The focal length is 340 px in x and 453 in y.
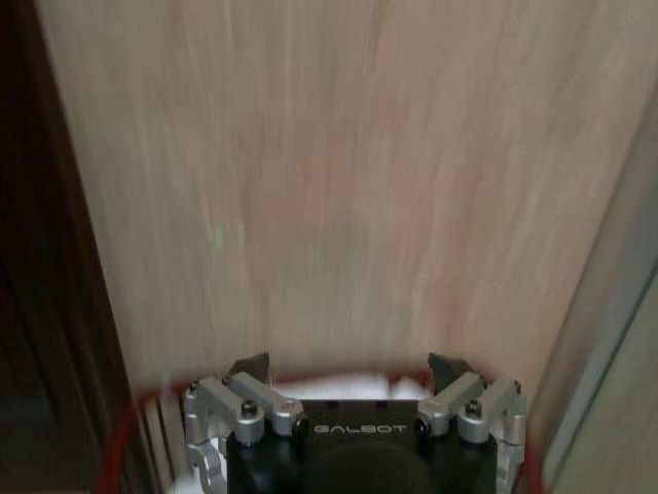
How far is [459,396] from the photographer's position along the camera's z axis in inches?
5.53

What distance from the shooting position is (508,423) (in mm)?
153

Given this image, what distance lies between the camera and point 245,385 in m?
0.145
